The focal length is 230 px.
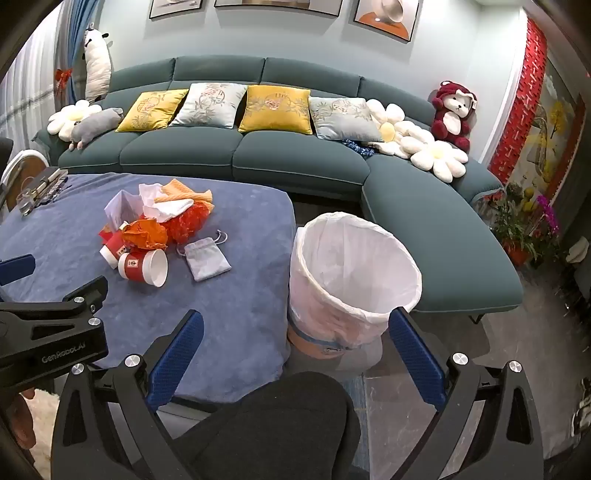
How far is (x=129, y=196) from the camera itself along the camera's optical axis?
39.1 centimetres

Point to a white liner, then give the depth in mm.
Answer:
[355, 273], 552 mm

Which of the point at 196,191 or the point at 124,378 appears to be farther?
the point at 196,191

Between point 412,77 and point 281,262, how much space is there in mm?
1957

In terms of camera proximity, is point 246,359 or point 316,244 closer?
point 246,359

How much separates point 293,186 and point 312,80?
0.90 m

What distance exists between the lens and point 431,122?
1451mm

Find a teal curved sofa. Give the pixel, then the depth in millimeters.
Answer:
(296,159), 1068 millimeters

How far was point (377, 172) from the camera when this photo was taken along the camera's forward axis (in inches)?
42.66

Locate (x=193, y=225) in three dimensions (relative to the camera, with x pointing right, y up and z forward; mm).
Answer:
(-214, 47, 439)

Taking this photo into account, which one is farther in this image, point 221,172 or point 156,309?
point 221,172

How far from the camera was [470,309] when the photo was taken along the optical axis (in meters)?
0.64

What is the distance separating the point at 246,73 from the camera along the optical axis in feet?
4.14

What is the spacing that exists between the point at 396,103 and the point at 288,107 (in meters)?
0.88

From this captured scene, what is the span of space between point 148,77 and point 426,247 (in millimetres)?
2151

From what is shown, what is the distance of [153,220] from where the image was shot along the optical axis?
33.6 cm

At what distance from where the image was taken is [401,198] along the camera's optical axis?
909mm

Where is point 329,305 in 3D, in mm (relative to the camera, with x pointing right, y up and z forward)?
(47, -84, 329)

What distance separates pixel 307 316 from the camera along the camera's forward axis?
38.8 centimetres
